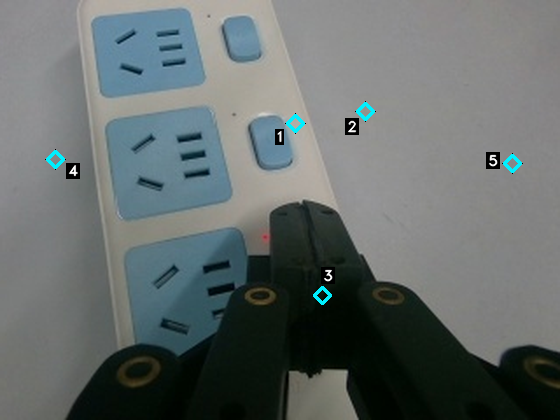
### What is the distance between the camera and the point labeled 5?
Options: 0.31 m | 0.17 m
0.17 m

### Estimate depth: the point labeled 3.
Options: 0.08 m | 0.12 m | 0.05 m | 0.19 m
0.08 m

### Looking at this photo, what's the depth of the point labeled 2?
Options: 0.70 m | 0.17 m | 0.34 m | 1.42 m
0.17 m

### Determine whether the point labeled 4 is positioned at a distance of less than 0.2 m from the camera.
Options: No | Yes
Yes

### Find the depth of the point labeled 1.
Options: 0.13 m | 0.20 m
0.13 m

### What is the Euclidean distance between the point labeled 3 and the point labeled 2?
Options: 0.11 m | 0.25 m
0.11 m

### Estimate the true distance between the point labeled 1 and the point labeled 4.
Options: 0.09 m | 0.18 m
0.09 m

